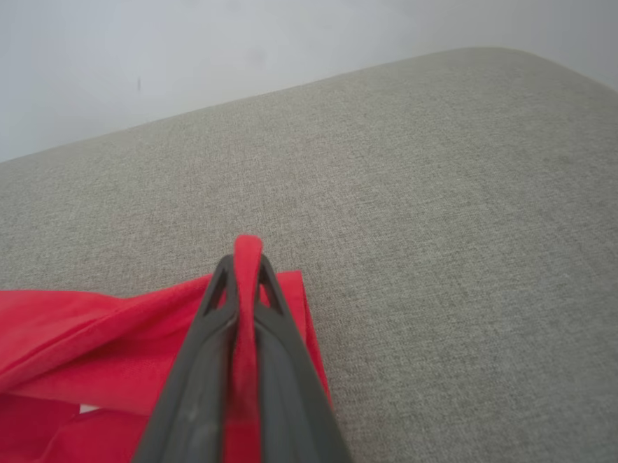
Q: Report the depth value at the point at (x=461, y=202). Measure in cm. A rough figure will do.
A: 19
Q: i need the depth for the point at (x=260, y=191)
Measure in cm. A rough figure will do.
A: 21
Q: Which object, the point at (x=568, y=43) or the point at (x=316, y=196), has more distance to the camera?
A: point at (x=568, y=43)
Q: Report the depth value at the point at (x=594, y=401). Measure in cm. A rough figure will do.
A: 13
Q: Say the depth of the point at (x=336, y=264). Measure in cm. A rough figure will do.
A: 17
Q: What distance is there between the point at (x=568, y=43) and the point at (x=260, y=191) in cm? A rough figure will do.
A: 57
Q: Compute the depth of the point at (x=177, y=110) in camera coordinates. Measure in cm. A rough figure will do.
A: 48
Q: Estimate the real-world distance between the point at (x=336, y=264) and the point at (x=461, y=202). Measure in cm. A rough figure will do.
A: 8
